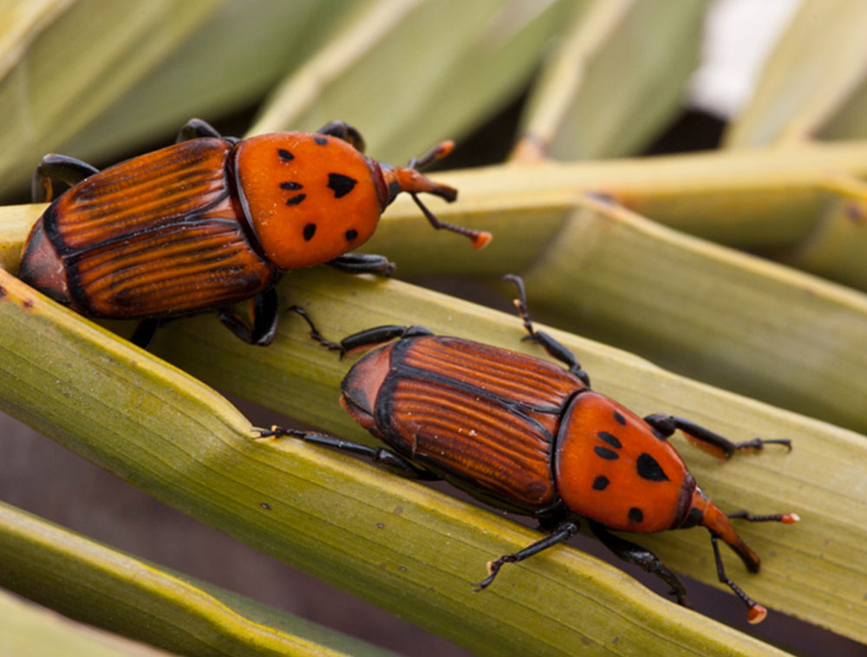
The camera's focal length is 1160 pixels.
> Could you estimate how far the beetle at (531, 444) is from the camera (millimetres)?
85
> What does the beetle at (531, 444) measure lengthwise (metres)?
0.04
